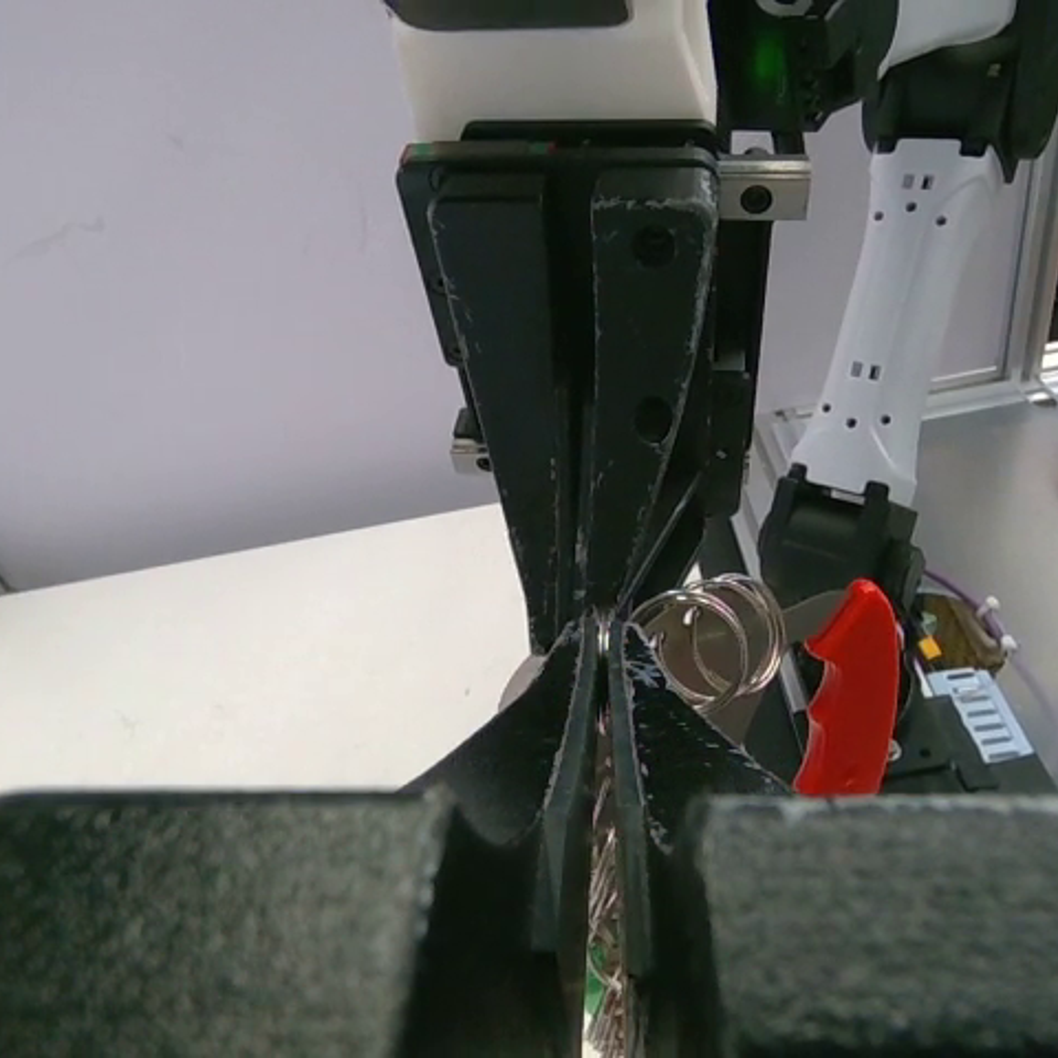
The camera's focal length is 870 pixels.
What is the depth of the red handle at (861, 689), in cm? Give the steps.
Actual size ≈ 1.8 cm
Edge pixels: (819, 686), (899, 693)
Apparent size = √((899 − 819)² + (693 − 686)²) = 80 px
Depth = focal length × actual size ÷ apparent size = 870 × 1.8 ÷ 80 = 19.6 cm
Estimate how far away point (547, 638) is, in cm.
17.8
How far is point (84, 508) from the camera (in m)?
0.806
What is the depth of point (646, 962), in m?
0.057
